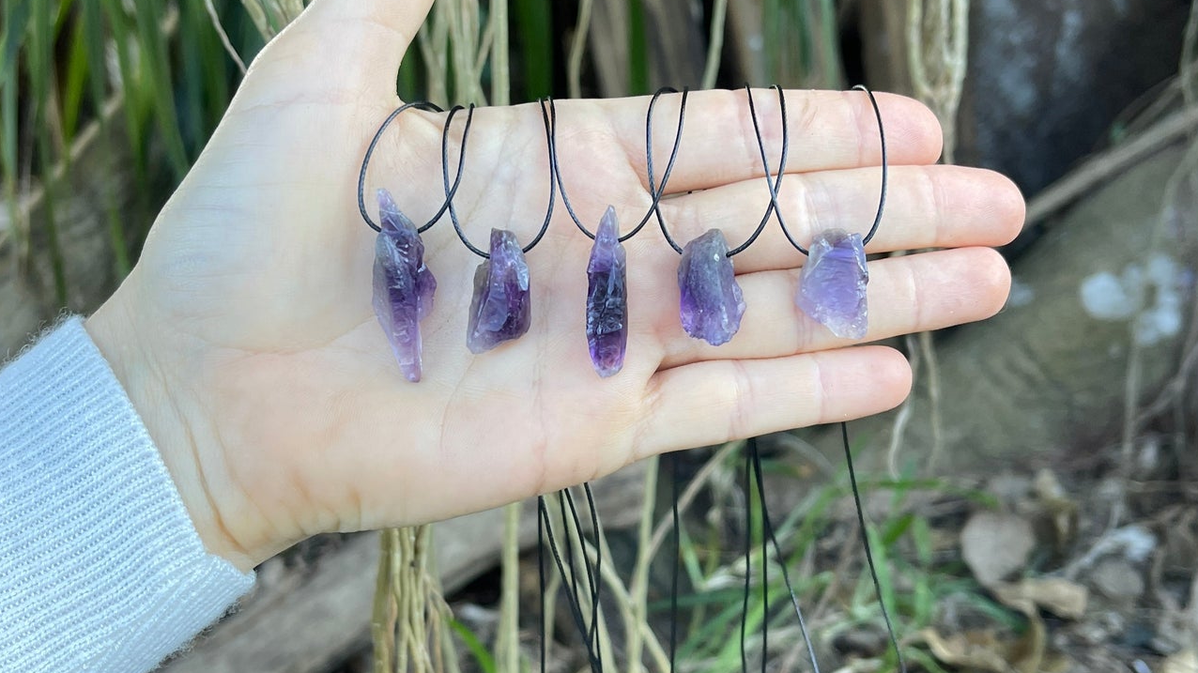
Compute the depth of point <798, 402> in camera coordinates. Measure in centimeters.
31.9 centimeters
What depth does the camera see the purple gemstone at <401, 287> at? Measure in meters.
0.303 meters
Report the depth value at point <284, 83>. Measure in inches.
12.1 inches
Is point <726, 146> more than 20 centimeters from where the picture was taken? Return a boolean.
true
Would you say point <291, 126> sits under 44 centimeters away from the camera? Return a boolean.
true
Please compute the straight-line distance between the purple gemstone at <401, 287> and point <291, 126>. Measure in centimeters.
3.9 centimeters
